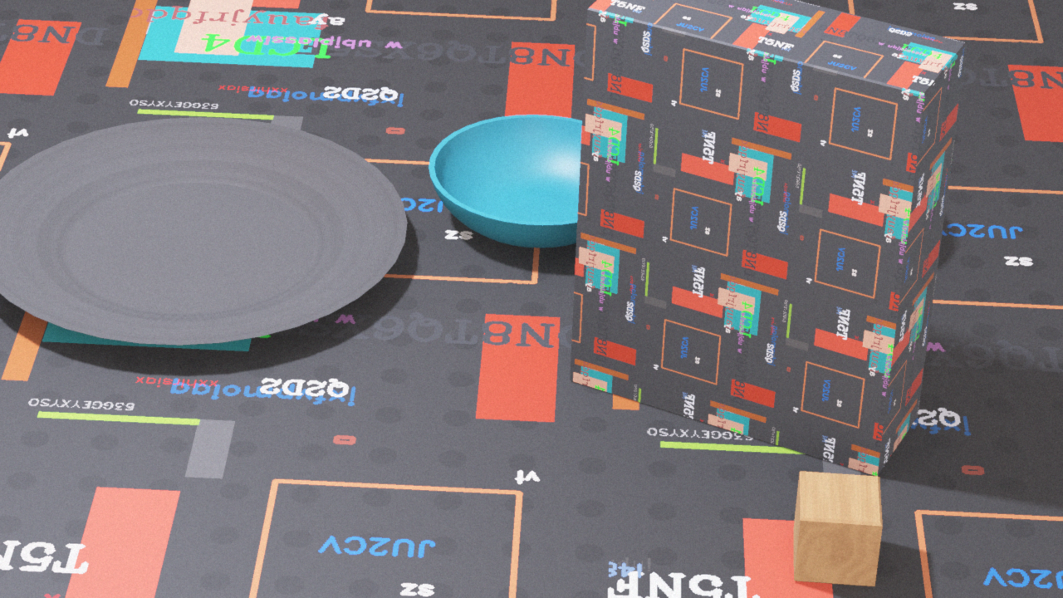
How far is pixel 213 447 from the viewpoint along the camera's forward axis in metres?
1.28

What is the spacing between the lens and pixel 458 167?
1.47 metres

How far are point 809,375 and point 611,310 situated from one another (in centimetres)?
10.3

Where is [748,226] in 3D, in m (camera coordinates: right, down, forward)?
(0.099, -0.033, 1.241)

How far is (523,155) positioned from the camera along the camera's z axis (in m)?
1.49

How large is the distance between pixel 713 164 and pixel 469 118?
1.130ft

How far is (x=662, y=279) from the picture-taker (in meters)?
1.28

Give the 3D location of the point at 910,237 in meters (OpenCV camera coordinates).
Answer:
(0.169, -0.027, 1.211)

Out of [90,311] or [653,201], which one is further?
[90,311]

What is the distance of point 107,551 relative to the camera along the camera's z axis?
1.21 m

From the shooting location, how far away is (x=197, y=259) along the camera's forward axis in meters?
1.41

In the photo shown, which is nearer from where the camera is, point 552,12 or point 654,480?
point 654,480

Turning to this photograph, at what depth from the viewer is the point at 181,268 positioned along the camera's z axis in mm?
1404

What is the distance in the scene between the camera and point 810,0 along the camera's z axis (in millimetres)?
1693

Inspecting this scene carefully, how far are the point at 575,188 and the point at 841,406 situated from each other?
0.27 m

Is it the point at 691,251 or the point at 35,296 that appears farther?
the point at 35,296

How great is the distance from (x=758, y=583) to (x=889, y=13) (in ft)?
1.89
